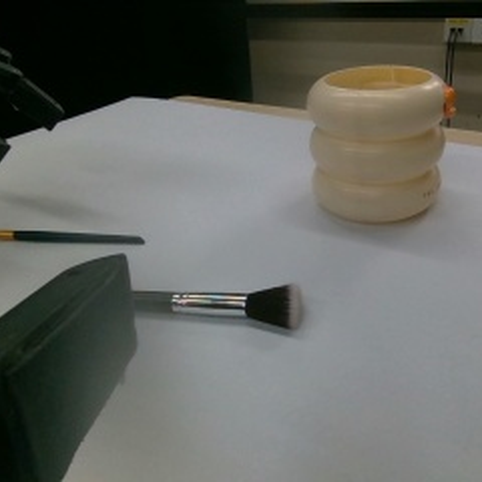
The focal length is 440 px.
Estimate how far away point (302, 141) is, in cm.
49.7
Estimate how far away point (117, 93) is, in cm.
104.5
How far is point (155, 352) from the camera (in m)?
0.23
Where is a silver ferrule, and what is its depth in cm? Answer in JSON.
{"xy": [225, 302], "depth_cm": 25.1}
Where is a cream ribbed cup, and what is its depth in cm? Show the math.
Pixel: (378, 141)
Opposite edges: (310, 143), (444, 143)
Span in the image = 444 - 310 = 134 px
Real span ~ 9.8 cm
Depth = focal length * real span / span in the image = 440 * 9.8 / 134 = 32.2 cm
